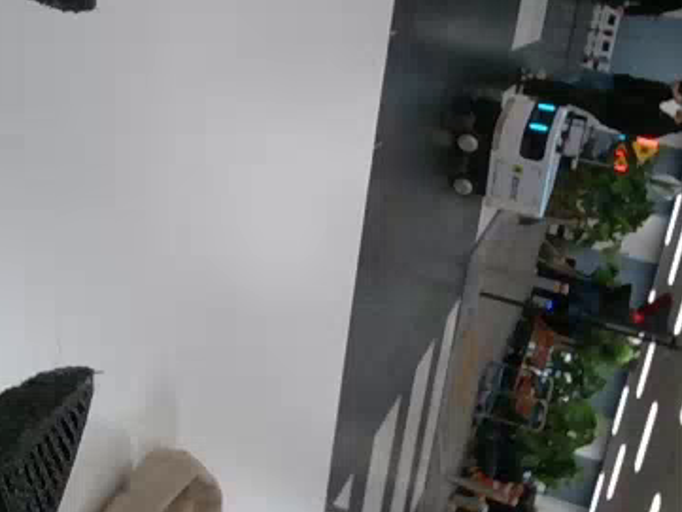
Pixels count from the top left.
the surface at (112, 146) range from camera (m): 0.3
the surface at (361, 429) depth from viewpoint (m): 4.5
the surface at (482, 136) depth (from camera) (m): 5.0
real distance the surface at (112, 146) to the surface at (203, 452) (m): 0.2
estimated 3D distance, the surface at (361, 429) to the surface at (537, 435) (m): 5.6
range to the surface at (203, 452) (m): 0.5
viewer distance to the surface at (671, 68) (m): 10.5
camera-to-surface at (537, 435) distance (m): 9.4
